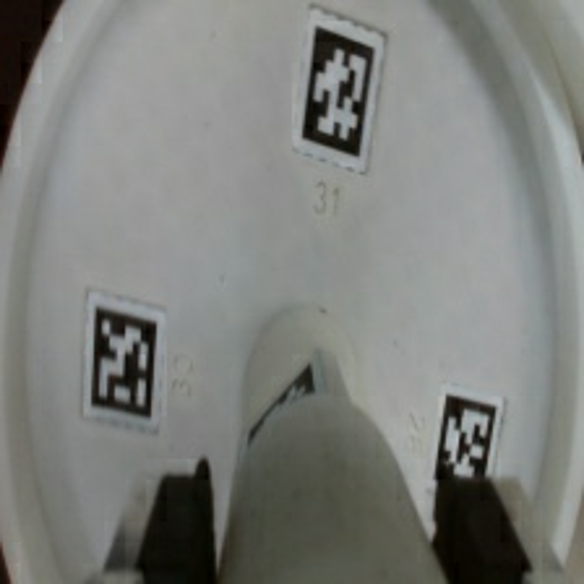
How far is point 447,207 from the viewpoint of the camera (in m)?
0.14

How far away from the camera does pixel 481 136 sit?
0.458ft

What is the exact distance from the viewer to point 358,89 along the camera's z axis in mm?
135

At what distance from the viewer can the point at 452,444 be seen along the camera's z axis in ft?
0.51

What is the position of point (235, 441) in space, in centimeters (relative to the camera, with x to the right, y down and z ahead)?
(-2.2, 3.2, 14.9)

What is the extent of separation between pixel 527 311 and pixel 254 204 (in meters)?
0.10

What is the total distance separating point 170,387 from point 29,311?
0.05 metres

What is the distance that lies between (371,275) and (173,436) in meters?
0.08

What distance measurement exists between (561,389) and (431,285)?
0.05 metres

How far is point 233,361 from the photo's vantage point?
145mm

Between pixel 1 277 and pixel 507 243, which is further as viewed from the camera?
pixel 507 243

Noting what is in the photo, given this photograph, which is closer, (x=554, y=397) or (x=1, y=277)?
(x=1, y=277)

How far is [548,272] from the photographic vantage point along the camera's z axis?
0.481ft

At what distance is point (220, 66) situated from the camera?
0.13 meters

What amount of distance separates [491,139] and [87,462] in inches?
6.03

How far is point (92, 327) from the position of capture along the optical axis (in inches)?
5.48

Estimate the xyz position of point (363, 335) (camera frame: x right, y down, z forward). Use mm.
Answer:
(24, 10, 148)

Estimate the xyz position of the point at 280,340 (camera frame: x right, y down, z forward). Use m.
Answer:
(-0.005, 0.010, 0.140)

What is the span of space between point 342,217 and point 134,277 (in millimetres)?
71

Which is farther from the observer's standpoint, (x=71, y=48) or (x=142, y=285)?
(x=142, y=285)

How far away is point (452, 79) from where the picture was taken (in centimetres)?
13.6
